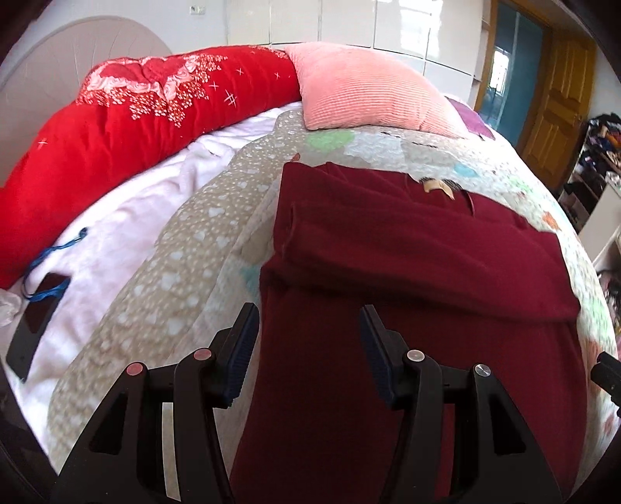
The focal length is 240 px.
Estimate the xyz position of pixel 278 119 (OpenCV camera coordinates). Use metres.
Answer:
(-0.060, -0.281, 0.440)

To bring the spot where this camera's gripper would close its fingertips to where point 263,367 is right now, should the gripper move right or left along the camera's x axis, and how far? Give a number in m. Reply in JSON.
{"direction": "left", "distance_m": 0.028}

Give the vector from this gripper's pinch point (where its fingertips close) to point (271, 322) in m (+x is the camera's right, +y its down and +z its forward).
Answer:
(-0.025, 0.013, 0.031)

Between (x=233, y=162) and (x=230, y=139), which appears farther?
(x=230, y=139)

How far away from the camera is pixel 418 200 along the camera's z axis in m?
0.274

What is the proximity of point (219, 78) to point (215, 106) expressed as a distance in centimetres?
6.9

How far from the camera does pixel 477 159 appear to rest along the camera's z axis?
1.331ft

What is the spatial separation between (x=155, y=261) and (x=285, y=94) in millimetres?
539

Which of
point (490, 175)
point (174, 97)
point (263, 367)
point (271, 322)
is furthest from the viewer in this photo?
point (490, 175)

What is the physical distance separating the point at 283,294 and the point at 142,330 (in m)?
0.125

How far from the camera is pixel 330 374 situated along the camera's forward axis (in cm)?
13.8

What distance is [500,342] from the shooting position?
14.5 centimetres

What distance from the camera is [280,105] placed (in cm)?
54.4

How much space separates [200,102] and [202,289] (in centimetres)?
35.3

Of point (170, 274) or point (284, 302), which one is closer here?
point (284, 302)

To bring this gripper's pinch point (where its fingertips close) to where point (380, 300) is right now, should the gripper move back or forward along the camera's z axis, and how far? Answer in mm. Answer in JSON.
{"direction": "forward", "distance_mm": 42}

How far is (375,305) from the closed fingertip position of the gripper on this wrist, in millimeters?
65

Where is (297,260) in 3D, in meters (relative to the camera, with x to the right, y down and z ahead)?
(-0.007, 0.004, 0.178)

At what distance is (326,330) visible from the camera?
15.8cm

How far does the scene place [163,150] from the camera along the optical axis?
32.9 cm

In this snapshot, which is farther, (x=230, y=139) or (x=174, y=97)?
(x=230, y=139)

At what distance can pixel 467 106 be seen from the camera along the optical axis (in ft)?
2.353

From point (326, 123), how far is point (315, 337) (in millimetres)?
391

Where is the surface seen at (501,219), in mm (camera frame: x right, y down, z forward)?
(278, -51, 259)

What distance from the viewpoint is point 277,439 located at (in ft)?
0.357

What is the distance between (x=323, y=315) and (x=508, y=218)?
0.319m

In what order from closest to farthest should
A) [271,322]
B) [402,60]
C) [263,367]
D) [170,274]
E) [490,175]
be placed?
1. [263,367]
2. [271,322]
3. [170,274]
4. [490,175]
5. [402,60]
